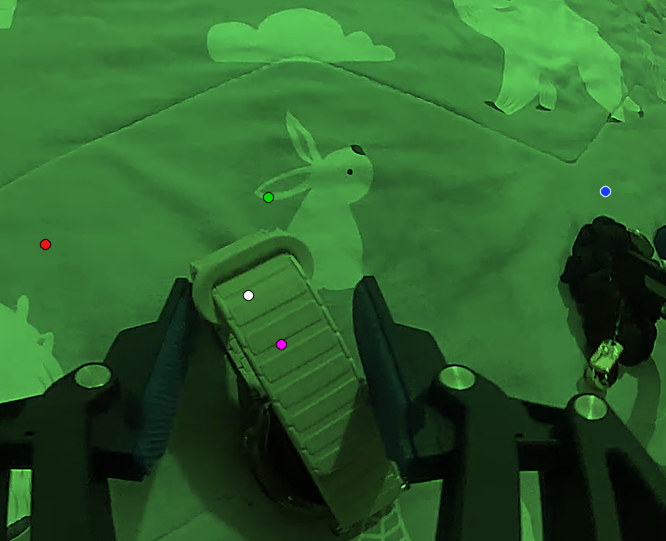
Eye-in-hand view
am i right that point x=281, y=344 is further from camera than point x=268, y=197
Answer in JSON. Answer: {"value": false}
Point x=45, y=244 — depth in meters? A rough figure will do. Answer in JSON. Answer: {"value_m": 0.12}
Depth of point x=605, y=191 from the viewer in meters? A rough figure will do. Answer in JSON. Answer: {"value_m": 0.20}
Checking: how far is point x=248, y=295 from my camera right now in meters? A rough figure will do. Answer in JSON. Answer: {"value_m": 0.09}
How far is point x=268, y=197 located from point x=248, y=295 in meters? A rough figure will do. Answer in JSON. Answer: {"value_m": 0.06}
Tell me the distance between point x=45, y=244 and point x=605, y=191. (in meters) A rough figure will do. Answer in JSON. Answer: {"value_m": 0.24}
